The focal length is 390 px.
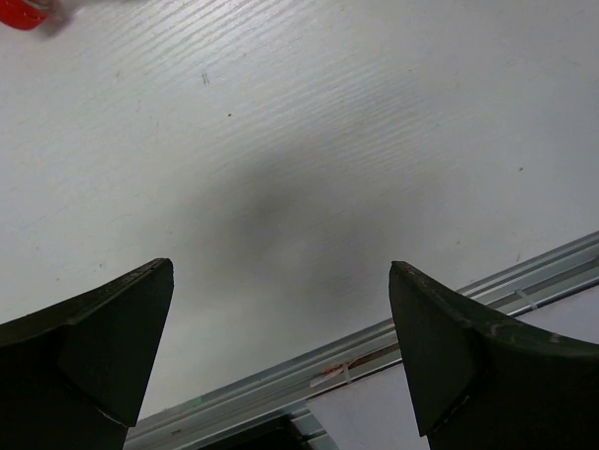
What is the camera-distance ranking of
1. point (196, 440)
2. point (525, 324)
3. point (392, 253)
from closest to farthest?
point (525, 324)
point (392, 253)
point (196, 440)

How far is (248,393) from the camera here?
0.311 m

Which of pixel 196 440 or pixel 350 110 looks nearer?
pixel 350 110

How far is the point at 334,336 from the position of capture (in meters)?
0.291

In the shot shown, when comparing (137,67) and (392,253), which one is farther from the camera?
(392,253)

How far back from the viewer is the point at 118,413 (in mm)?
105

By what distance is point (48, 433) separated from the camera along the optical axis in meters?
0.078

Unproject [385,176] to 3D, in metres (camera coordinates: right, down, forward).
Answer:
(0.054, -0.030, 0.243)

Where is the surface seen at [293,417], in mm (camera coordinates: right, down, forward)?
(-5, 162, 324)

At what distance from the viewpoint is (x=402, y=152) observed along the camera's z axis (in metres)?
0.237

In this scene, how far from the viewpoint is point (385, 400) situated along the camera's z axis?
1.029ft

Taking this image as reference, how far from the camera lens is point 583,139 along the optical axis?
0.784ft

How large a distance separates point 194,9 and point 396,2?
4.22 inches

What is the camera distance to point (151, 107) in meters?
0.220

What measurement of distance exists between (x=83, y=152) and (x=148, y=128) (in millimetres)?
44

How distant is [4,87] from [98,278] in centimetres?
12.7

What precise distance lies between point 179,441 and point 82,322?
297 mm

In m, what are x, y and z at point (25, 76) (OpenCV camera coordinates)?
(-0.152, -0.082, 0.211)

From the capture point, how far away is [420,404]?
4.40 inches

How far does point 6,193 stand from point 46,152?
4.0 cm

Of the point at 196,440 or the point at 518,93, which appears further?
the point at 196,440

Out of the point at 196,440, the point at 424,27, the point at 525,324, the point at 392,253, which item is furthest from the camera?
the point at 196,440

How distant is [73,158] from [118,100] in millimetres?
47
